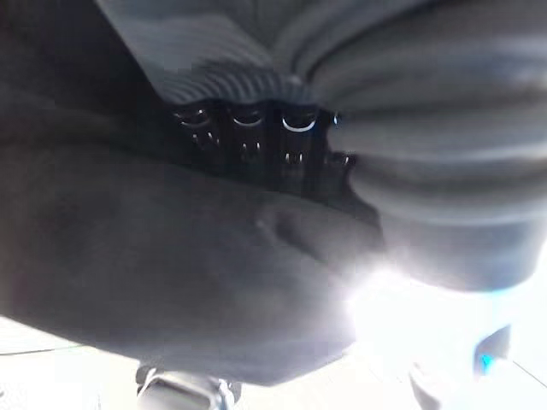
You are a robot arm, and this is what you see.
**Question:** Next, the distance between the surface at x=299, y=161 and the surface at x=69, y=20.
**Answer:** Roughly 8.0 cm.

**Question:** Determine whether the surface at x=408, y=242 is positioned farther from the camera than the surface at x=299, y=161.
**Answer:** No.

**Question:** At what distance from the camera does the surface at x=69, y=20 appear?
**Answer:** Roughly 7.7 cm.

